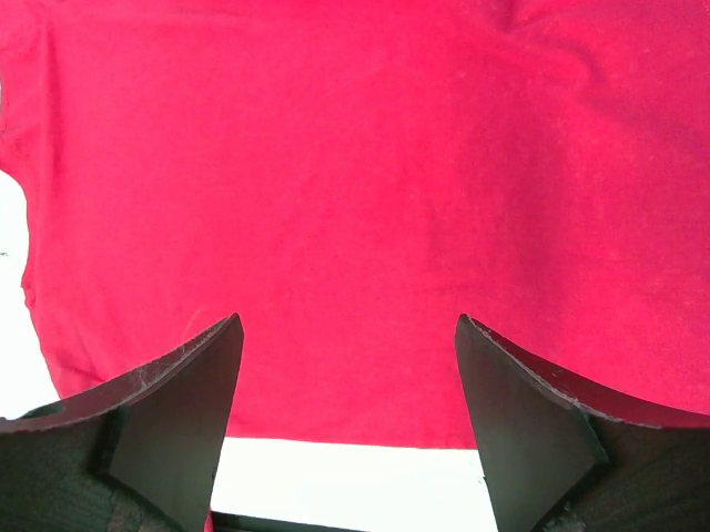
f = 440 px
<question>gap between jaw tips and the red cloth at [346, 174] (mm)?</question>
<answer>190</answer>
